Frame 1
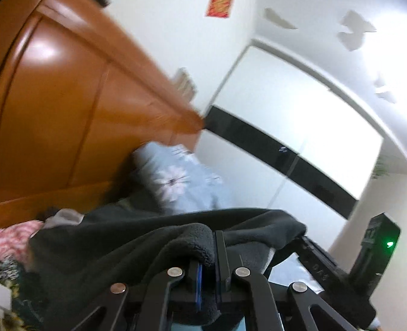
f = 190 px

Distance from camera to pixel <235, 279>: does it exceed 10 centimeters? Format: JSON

{"answer": false}

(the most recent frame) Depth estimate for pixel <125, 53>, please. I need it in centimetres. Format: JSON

{"answer_cm": 45.4}

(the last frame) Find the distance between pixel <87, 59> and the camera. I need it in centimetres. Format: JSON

{"answer_cm": 33.0}

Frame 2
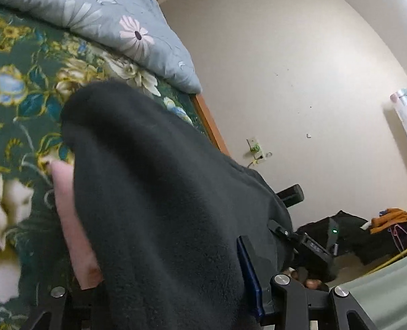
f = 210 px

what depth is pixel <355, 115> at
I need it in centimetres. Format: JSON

{"answer_cm": 147.4}

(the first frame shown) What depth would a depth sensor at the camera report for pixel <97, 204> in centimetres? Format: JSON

{"answer_cm": 62.2}

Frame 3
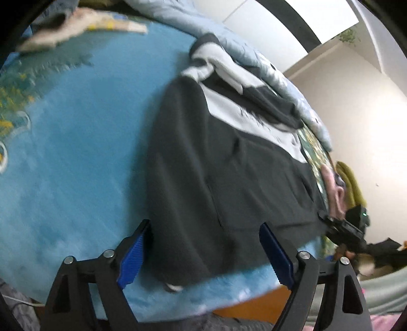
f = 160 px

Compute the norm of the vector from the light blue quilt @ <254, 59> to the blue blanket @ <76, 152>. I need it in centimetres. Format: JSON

{"answer_cm": 69.7}

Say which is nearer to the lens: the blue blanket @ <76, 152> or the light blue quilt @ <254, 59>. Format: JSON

{"answer": "blue blanket"}

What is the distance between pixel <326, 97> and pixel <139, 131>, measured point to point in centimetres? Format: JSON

{"answer_cm": 317.9}

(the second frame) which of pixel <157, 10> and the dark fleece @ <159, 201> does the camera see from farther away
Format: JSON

{"answer": "pixel <157, 10>"}

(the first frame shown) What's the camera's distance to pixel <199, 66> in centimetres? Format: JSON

{"answer_cm": 122.6}

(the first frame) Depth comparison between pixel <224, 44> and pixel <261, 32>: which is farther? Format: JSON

{"answer": "pixel <261, 32>"}

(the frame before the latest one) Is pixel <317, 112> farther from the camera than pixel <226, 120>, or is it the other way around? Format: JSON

{"answer": "pixel <226, 120>"}

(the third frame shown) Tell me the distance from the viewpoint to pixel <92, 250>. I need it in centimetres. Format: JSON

{"answer_cm": 8.1}

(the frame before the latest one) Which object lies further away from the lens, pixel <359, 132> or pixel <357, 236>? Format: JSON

{"answer": "pixel <359, 132>"}

